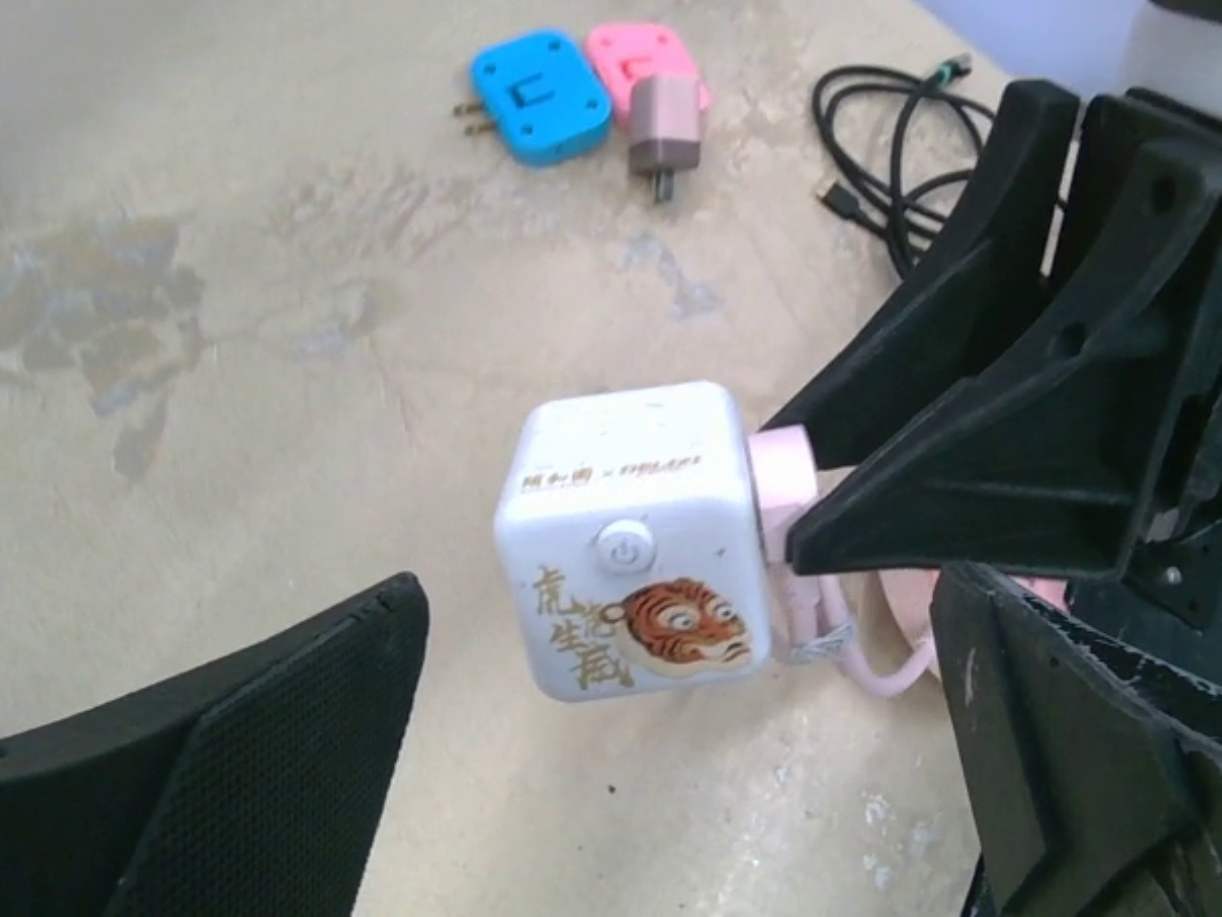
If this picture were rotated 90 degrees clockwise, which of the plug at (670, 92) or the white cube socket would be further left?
the white cube socket
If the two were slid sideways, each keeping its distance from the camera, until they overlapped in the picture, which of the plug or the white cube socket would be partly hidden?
the plug
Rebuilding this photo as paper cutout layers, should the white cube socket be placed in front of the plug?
yes
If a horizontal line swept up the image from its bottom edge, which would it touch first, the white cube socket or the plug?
the white cube socket
